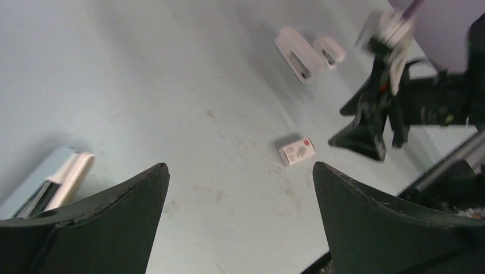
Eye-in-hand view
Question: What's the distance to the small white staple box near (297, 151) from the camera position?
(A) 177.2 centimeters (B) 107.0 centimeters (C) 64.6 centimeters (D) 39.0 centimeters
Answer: D

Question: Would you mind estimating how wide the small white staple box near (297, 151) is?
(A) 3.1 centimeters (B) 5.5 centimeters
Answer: A

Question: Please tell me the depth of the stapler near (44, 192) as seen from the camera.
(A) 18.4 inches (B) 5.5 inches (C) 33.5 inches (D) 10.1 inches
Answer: D

